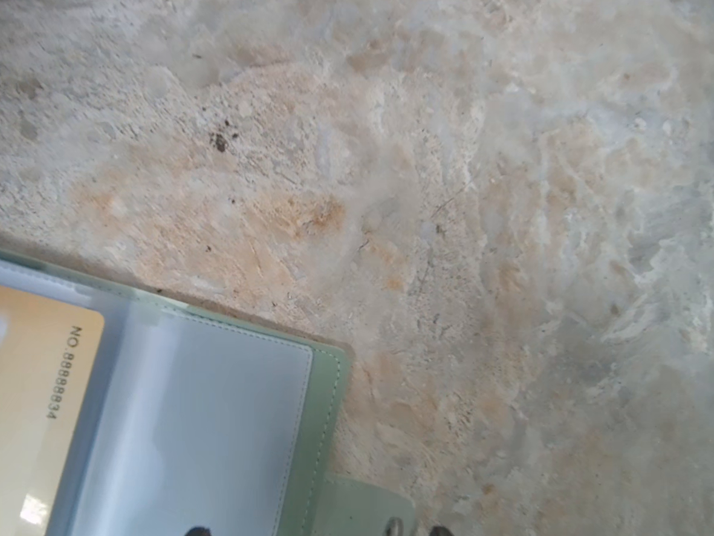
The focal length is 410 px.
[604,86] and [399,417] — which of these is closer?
[399,417]

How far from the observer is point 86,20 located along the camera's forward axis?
0.137 meters

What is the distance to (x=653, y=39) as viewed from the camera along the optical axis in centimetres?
22.7

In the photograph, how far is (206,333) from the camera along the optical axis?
0.126 metres

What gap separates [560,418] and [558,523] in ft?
0.130

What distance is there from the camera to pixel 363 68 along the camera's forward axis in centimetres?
17.1

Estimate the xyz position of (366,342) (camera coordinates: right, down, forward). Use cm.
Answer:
(0.3, 2.7, 15.2)

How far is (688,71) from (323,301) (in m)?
0.216

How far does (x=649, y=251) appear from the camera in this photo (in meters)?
0.206

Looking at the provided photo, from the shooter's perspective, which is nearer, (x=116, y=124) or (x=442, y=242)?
(x=116, y=124)

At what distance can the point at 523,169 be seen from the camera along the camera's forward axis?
18.9 centimetres

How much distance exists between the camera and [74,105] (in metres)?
0.131

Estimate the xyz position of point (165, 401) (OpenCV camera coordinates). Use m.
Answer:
(-0.060, 0.039, 0.118)

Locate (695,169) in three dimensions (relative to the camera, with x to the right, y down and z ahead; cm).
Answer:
(16.1, -4.2, 22.4)

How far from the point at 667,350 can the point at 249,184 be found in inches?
7.82

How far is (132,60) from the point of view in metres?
0.140

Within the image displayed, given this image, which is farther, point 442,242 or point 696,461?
point 696,461

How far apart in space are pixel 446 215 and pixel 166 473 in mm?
135

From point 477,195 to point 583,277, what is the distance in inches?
2.34

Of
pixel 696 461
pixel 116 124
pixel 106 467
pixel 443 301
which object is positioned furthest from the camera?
pixel 696 461

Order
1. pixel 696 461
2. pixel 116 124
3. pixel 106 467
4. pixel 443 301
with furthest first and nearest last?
pixel 696 461 → pixel 443 301 → pixel 116 124 → pixel 106 467

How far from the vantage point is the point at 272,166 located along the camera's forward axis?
151mm

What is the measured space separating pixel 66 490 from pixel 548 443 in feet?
0.579
